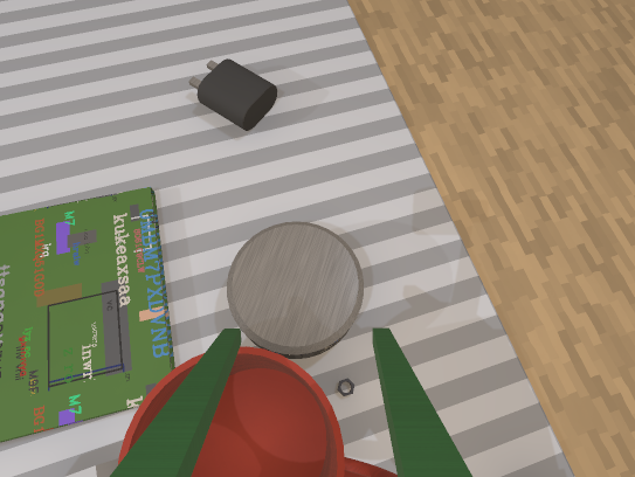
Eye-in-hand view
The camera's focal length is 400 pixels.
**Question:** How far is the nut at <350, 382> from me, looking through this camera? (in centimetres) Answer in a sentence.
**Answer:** The range from the camera to the nut at <350, 382> is 25.1 centimetres.

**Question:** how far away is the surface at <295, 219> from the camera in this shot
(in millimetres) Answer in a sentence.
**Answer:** The distance between the lens and the surface at <295, 219> is 299 millimetres.

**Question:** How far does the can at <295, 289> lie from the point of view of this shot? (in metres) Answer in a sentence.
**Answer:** Relative to the camera, the can at <295, 289> sits at a depth of 0.242 metres.

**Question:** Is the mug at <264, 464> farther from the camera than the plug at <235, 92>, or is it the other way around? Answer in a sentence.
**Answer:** Of the mug at <264, 464> and the plug at <235, 92>, the more distant from the viewpoint is the plug.

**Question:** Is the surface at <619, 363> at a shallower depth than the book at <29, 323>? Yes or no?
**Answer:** no

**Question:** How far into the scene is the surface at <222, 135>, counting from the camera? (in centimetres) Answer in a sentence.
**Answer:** Looking through the camera, the surface at <222, 135> is about 32.5 centimetres away.

